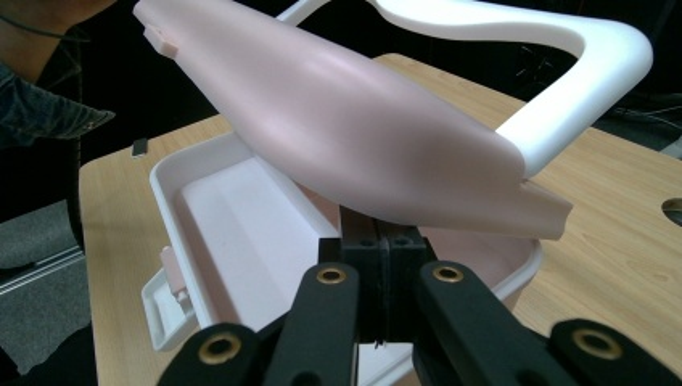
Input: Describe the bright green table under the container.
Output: The table isn't green; it has a light wood-coloured surface.
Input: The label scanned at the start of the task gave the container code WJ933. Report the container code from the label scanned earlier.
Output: WJ933
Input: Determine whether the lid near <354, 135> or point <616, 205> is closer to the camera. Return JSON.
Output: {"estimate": "lid near <354, 135>"}
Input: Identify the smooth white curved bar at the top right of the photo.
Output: It is a carry handle attached to the container's lid.
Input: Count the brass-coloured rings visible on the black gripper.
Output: Four brass-coloured rings
